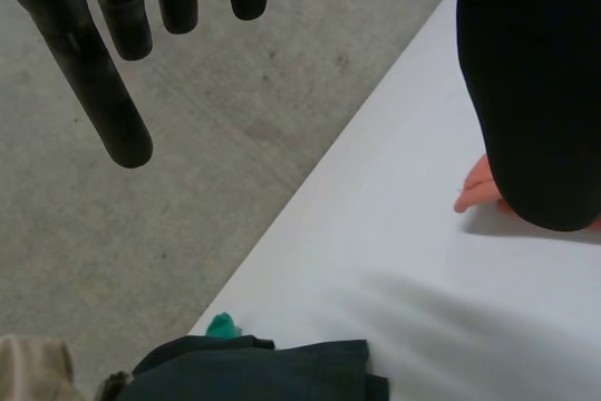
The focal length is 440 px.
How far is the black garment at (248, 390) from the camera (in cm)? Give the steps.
True span ≈ 15.7 cm
Endpoints: (123, 390), (387, 390)
Span in the image = 387 - 123 = 264 px
Distance from the camera = focal length × true span / span in the image = 440 × 15.7 / 264 = 26.2 cm
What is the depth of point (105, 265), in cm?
62.0
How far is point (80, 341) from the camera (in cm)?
61.0
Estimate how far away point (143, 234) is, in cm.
63.5
